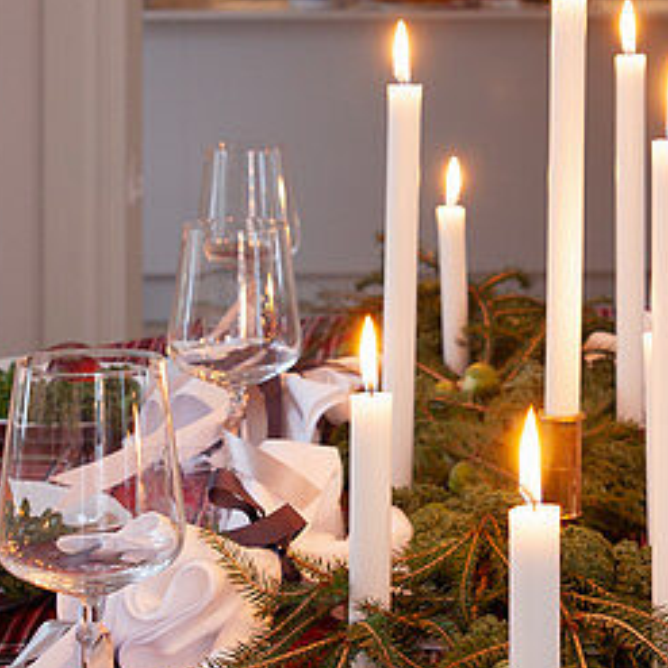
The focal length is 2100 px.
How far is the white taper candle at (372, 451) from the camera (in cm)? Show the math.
Endpoints: (371, 316), (369, 609)
Physical span ≈ 16.5 cm
Span in the image = √((371 - 369)² + (609 - 316)²) = 293 px
Distance = focal length × physical span / span in the image = 2100 × 16.5 / 293 = 118.3 cm
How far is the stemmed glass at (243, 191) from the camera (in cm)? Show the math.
Endpoints: (208, 149), (294, 253)
Physical span ≈ 11.6 cm
Span in the image = √((294 - 208)² + (253 - 149)²) = 135 px
Distance = focal length × physical span / span in the image = 2100 × 11.6 / 135 = 180.4 cm
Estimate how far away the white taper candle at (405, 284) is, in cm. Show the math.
Endpoints: (402, 21), (402, 489)
Physical span ≈ 33.6 cm
Span in the image = 489 - 21 = 468 px
Distance = focal length × physical span / span in the image = 2100 × 33.6 / 468 = 150.8 cm
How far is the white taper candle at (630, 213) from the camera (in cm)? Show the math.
Endpoints: (630, 0), (630, 424)
Physical span ≈ 33.4 cm
Span in the image = 424 - 0 = 424 px
Distance = focal length × physical span / span in the image = 2100 × 33.4 / 424 = 165.4 cm
